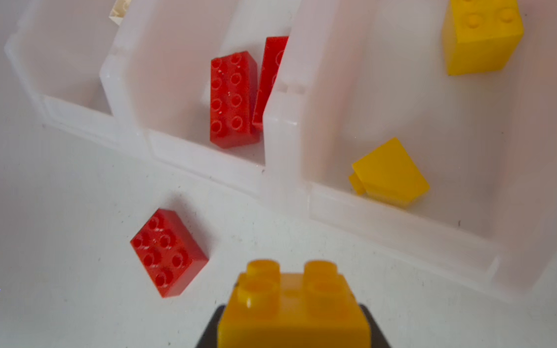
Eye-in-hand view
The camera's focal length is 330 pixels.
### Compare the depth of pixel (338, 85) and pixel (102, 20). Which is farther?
pixel (102, 20)

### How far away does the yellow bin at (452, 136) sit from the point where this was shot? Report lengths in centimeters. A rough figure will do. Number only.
20

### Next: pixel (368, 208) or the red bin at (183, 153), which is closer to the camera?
pixel (368, 208)

